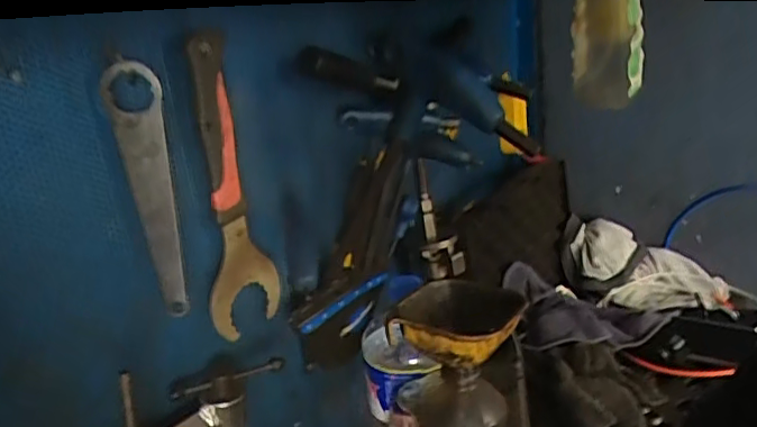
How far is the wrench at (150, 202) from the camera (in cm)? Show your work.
Edges: (112, 64), (188, 310)
Physical size across the line of sight ≈ 18.6 cm
Size in pixels = √((188 - 112)² + (310 - 64)²) = 257 px
Focal length ≈ 630 px
Depth = focal length × physical size / size in pixels = 630 × 18.6 / 257 = 45.6 cm
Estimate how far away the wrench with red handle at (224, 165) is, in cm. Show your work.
Edges: (209, 29), (238, 339)
Physical size across the line of sight ≈ 26.2 cm
Size in pixels = √((238 - 209)² + (339 - 29)²) = 311 px
Depth = focal length × physical size / size in pixels = 630 × 26.2 / 311 = 53.1 cm
